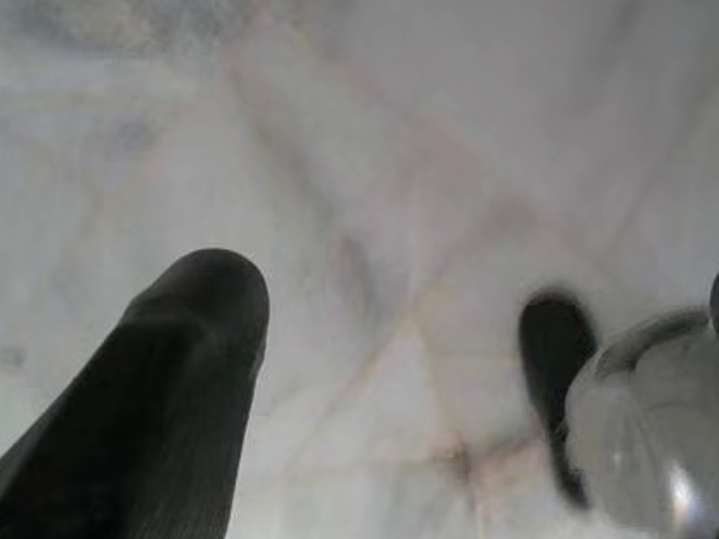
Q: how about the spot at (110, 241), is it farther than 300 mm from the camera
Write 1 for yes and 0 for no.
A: 1
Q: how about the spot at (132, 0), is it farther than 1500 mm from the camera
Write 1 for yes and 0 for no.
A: 0
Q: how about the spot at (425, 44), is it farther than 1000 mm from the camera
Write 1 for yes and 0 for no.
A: 0
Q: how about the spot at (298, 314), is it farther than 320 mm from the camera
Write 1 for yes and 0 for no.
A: 1
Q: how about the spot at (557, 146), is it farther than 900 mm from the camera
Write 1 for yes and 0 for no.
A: 0
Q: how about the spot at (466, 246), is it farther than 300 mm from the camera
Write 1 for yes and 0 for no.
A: 1
